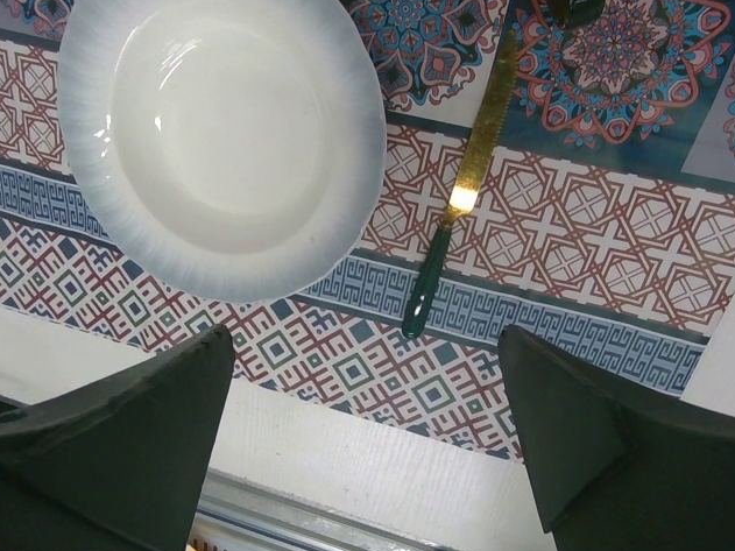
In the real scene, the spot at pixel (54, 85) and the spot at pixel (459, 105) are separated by 28.2 cm, point to point.
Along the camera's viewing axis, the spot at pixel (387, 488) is 37.4 cm out.
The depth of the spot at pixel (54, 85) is 32.0 cm.
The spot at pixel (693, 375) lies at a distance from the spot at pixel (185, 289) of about 33.8 cm.
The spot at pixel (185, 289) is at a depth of 30.3 cm.
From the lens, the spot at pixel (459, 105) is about 26.8 cm away.
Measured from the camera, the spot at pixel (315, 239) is 27.7 cm away.
